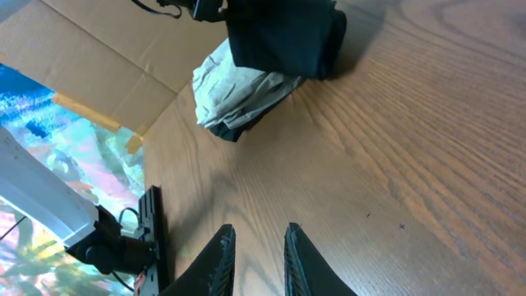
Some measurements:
### State whether the cloth seen at <236, 91> appears to the left or right of the gripper in the photo.
left

### Would you say the black garment seen at <285, 32> sits to the left of the gripper? Answer yes or no.
no

### Moving 570 millimeters along the pointing direction, do the gripper's fingertips overshoot the cloth seen at <236, 91>? Answer yes or no.
yes

